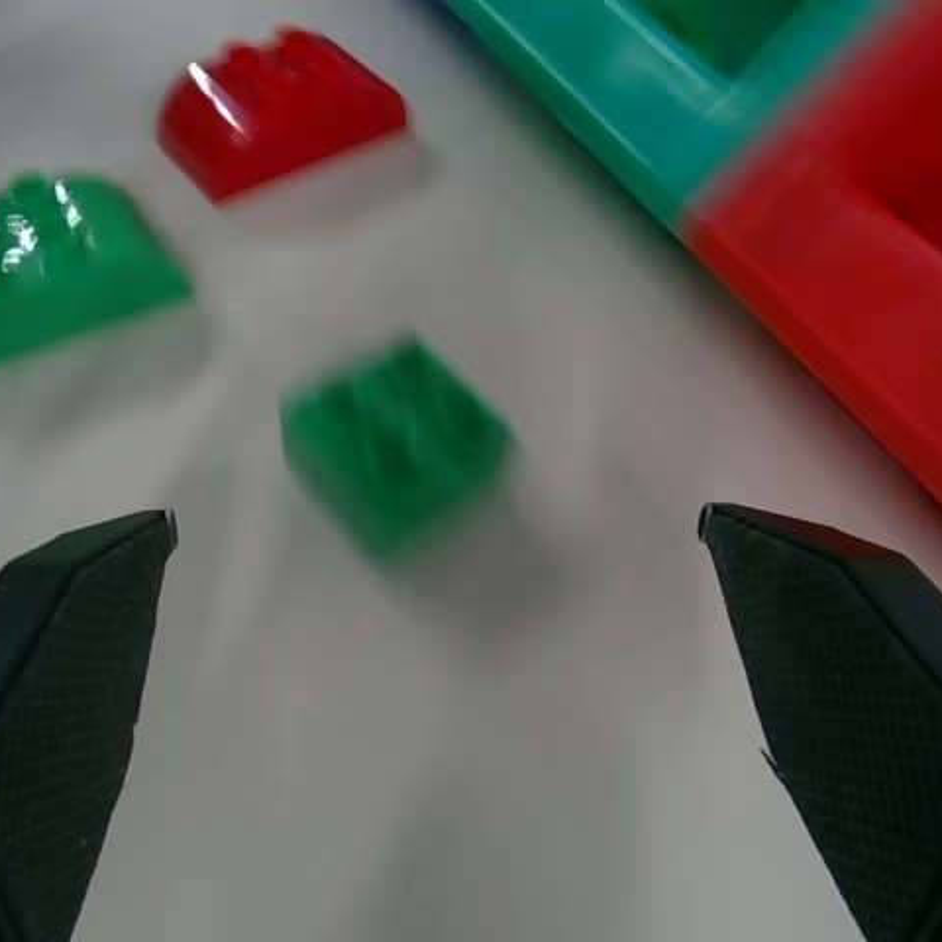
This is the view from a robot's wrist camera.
I'm curious how wide the small green block located at (395,442) is. (in centimeters) Round it. Write numbers in words.
Answer:
four centimetres
I'd like the distance from the camera to the small green block located at (395,442). (in centimeters) Round it. Write numbers in words.
Answer:
fourteen centimetres
